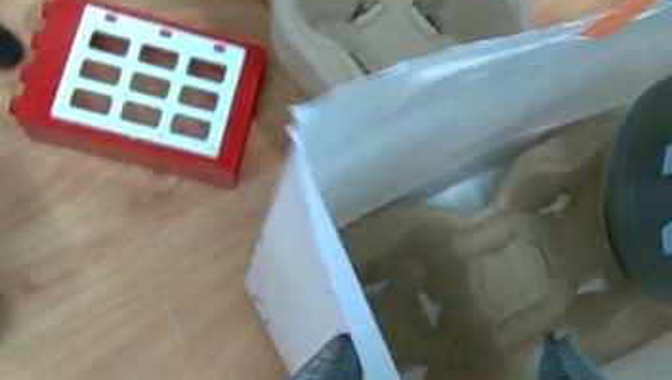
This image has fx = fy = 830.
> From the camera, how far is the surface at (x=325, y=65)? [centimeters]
35.9
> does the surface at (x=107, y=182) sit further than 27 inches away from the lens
no
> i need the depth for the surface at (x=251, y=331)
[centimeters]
39.9
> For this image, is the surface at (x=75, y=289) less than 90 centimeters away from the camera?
yes
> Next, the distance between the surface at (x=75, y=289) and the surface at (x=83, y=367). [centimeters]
3.6
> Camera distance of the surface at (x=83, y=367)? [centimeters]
38.9
